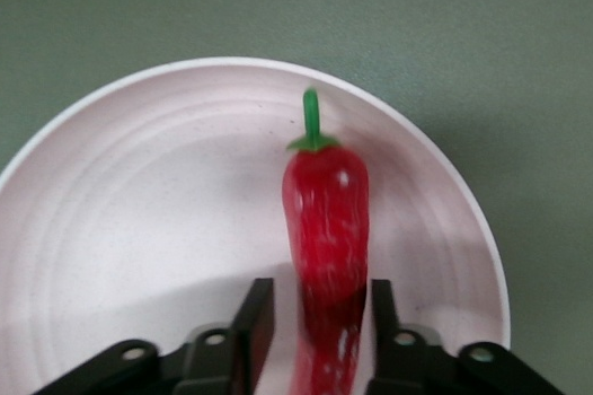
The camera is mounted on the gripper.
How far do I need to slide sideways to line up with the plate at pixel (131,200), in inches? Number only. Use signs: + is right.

-3.0

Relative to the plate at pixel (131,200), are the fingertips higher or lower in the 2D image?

lower

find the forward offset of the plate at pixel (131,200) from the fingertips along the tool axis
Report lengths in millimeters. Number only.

10

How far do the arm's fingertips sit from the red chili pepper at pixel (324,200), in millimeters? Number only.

48

